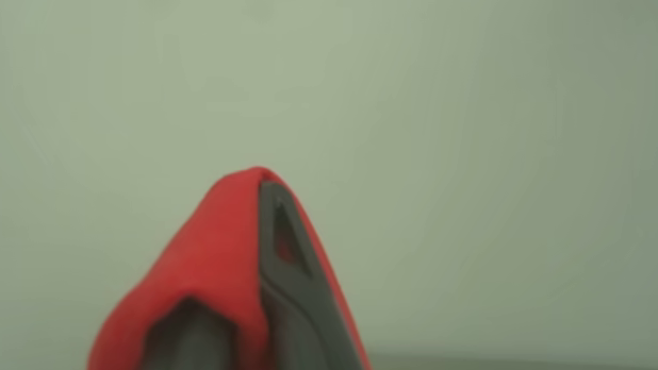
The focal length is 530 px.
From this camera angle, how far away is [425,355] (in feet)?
2.199

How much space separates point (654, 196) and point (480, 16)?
0.308 m

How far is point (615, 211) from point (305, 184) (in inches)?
14.47

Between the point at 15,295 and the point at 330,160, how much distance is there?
1.298ft

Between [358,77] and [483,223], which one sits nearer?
[358,77]

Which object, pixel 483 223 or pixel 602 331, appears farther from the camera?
pixel 602 331

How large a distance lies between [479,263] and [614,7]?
307mm

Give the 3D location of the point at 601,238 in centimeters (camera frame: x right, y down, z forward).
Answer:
(32.1, 6.4, 65.4)

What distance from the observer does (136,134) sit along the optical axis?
530 millimetres

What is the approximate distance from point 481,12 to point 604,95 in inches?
6.63

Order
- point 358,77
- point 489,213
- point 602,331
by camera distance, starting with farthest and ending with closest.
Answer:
point 602,331
point 489,213
point 358,77

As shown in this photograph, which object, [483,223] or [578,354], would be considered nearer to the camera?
[483,223]

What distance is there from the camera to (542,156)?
0.605 metres

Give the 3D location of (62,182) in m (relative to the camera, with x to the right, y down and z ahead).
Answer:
(-0.285, -0.003, 0.535)

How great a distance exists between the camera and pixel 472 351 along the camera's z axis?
685mm

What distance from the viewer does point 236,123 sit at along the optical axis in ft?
1.777

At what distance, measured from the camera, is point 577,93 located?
0.584 m

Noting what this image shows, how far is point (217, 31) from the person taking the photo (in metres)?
0.508

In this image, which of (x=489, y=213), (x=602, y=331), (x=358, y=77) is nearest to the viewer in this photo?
(x=358, y=77)

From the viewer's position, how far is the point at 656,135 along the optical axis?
61.6 centimetres

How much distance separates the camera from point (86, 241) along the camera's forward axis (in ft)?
1.845

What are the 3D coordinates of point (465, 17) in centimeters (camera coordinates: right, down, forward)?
(13.5, -16.8, 54.0)

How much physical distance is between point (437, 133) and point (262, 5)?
0.744 ft
